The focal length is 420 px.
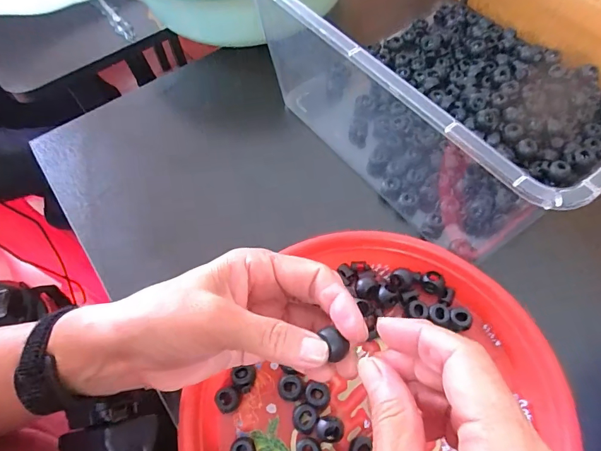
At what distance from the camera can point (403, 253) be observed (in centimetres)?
32.1

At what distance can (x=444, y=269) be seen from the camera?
314 millimetres

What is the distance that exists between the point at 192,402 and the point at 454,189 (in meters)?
0.264

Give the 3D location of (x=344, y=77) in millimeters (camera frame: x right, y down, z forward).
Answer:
(45, -151, 424)

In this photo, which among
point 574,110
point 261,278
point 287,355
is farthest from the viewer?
point 574,110

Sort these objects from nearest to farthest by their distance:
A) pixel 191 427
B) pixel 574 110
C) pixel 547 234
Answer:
pixel 191 427 → pixel 547 234 → pixel 574 110

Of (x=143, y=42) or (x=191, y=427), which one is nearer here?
(x=191, y=427)

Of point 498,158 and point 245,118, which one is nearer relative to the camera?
point 498,158

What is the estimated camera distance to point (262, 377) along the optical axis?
29.6cm

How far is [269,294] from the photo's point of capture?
0.775 feet

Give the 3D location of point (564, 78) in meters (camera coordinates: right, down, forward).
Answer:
(0.259, -0.144, 0.409)

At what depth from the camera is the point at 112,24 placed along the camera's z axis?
510 mm

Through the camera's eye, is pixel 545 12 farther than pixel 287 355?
Yes

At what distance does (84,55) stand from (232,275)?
0.413 meters

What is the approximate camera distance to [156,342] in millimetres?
203

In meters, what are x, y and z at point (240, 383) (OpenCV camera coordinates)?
(-0.041, 0.108, 0.284)

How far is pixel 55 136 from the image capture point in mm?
423

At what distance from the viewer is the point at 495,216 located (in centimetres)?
34.2

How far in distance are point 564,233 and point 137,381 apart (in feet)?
1.098

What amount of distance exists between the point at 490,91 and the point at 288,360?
0.336 meters

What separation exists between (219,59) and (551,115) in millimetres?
346

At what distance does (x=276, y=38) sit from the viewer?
460 mm

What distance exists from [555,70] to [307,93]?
0.808ft
